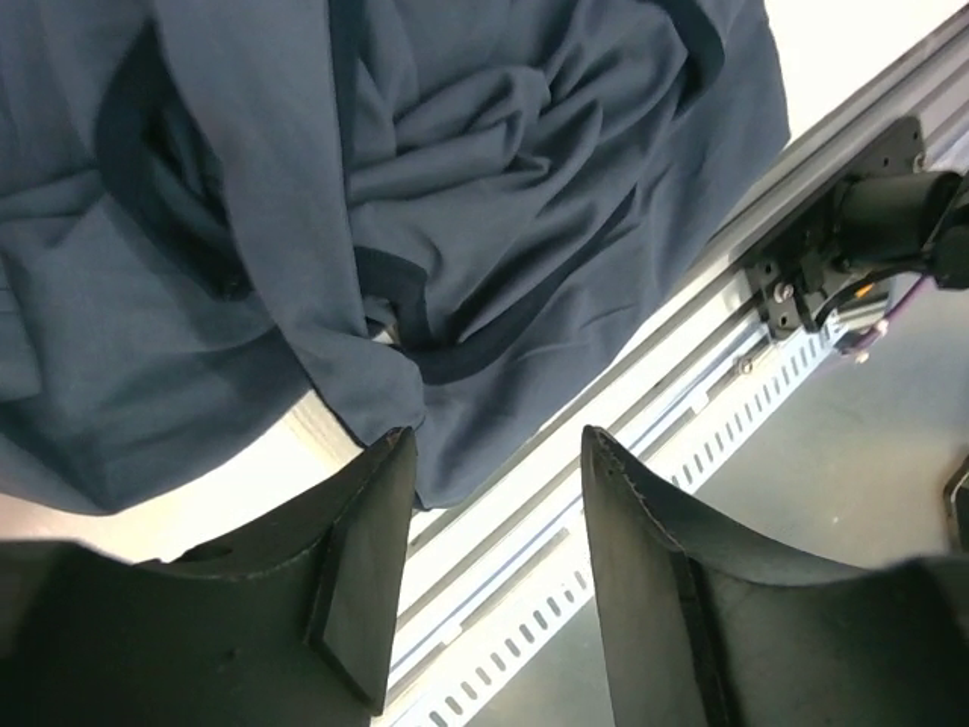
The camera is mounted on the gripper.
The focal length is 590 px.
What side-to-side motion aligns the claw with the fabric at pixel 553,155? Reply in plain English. For the fabric at pixel 553,155: 22mm to the right.
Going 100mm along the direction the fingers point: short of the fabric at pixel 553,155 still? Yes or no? Yes
